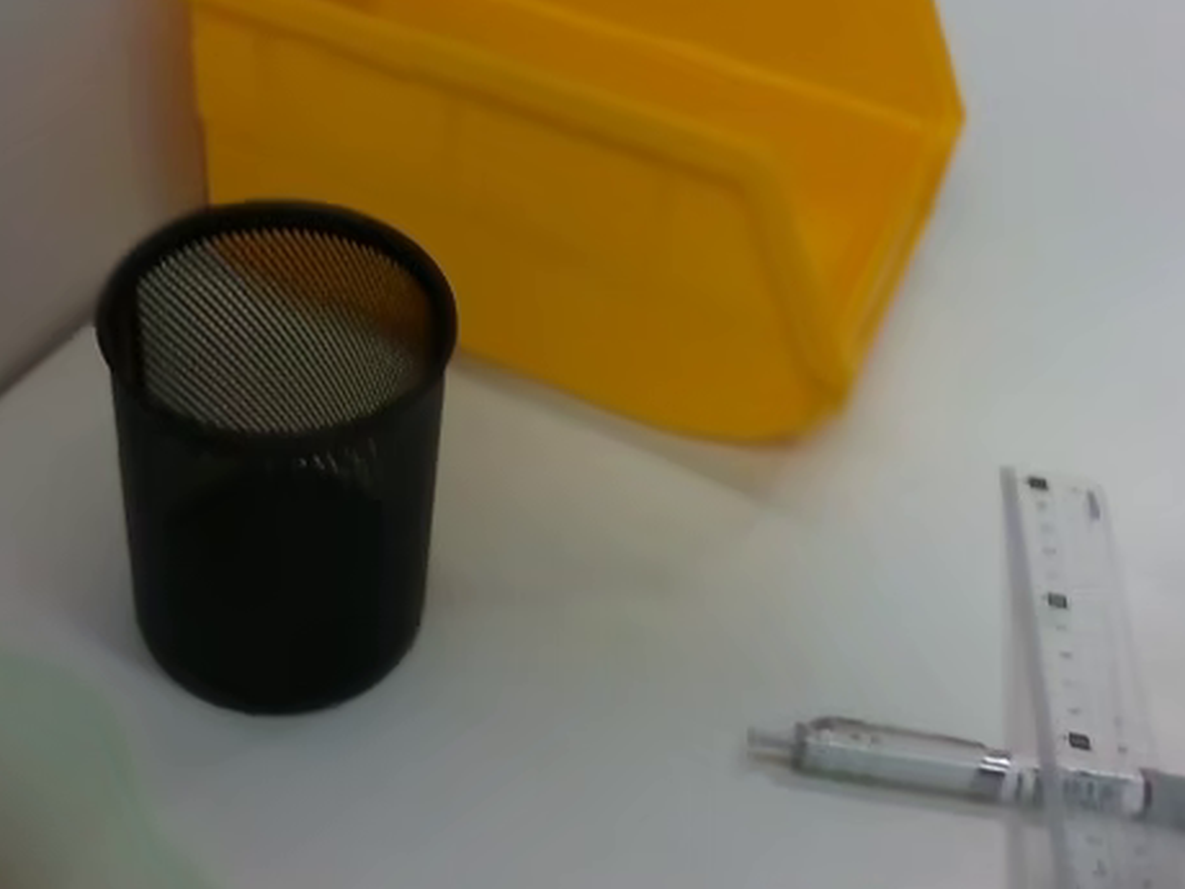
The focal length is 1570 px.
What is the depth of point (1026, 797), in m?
0.396
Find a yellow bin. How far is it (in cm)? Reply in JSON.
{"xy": [405, 3], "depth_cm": 57.2}
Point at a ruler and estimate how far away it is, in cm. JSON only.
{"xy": [1116, 867], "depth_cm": 38.7}
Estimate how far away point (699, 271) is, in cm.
43.2
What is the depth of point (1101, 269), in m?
0.559
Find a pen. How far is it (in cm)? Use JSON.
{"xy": [848, 751], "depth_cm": 39.7}
